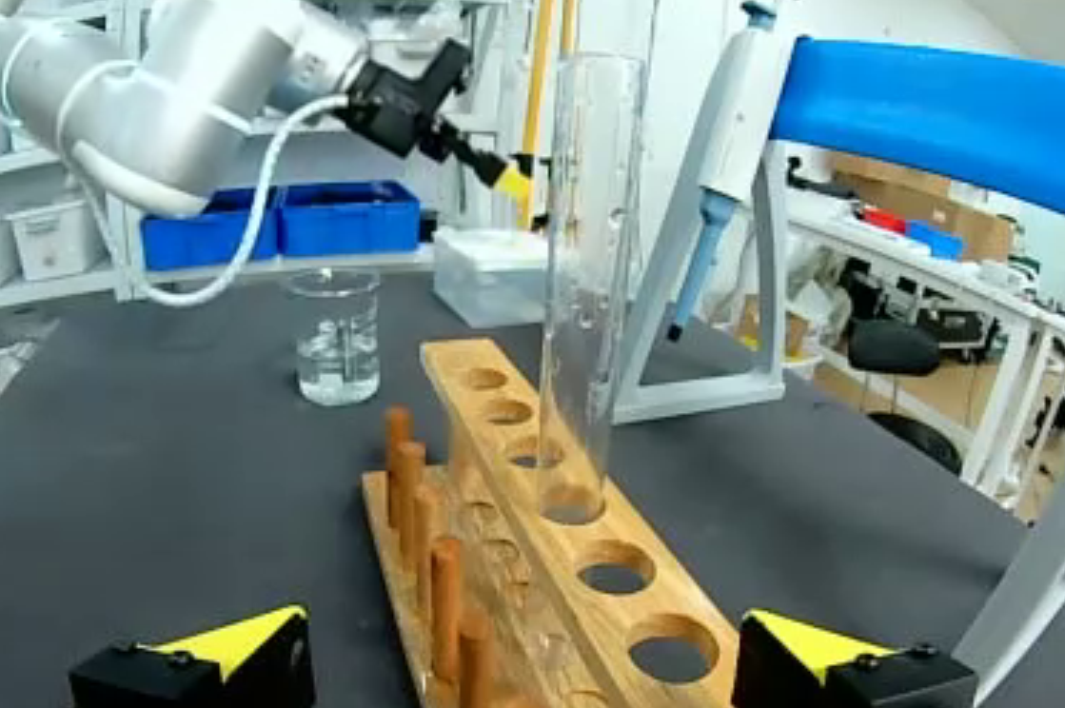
Question: Give me the depth of the test tube. Roughly is fine.
Answer: 12cm.

Question: Before I do anything, I need to know how wide the test tube is. Roughly is fine.
Answer: 2cm.

